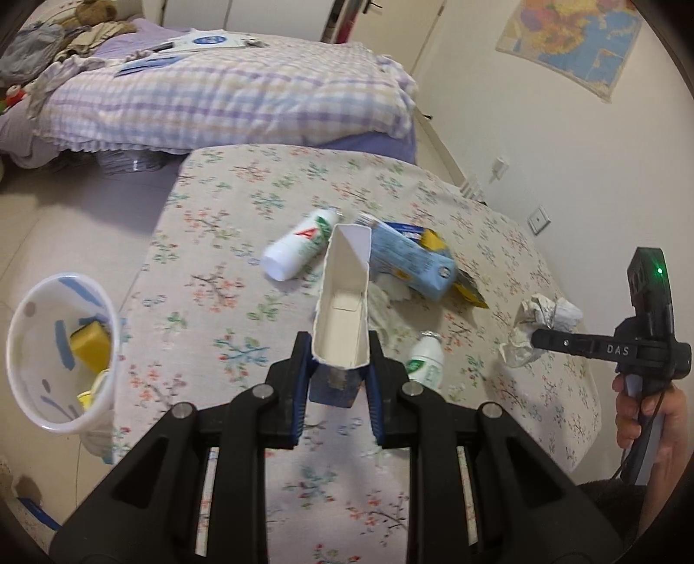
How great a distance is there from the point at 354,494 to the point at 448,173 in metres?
1.665

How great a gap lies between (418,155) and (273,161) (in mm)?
1432

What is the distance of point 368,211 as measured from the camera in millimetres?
375

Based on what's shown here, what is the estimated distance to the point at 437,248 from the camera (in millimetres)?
243

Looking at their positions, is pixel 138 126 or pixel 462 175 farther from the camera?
pixel 462 175

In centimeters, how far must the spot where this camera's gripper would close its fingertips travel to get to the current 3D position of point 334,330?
1.2

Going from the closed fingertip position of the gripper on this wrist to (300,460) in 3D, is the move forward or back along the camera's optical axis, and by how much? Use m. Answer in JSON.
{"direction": "forward", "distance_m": 0.040}

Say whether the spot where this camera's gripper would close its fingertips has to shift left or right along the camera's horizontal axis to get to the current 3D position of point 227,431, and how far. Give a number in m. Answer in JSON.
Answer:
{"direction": "left", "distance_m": 0.029}

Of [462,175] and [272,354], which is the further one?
[462,175]

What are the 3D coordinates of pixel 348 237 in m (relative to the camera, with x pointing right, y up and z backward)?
(0.007, 0.021, -0.157)

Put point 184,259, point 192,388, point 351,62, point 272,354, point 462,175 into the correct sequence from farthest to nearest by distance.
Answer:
1. point 462,175
2. point 351,62
3. point 184,259
4. point 272,354
5. point 192,388

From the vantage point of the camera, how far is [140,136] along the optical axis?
16.39 inches

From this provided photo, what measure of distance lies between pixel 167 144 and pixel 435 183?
0.573m

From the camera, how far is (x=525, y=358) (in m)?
0.204

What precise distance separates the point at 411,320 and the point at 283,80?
48.8cm

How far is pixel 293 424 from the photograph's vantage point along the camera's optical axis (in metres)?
0.067

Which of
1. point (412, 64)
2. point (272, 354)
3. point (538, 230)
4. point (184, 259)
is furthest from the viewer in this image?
point (412, 64)

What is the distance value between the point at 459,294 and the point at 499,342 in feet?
0.298

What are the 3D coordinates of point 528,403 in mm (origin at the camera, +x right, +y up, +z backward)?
(261, -177, -260)

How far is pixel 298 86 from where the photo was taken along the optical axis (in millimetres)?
415

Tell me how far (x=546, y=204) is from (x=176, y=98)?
1.172 m

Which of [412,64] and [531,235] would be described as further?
[412,64]

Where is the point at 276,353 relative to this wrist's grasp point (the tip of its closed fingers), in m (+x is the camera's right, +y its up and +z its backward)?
(-0.052, -0.035, -0.091)

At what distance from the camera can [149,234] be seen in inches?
23.84

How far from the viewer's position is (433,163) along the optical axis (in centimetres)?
150.1

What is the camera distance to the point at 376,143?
48.4cm

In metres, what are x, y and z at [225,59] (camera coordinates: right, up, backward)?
(-0.254, 0.488, -0.422)
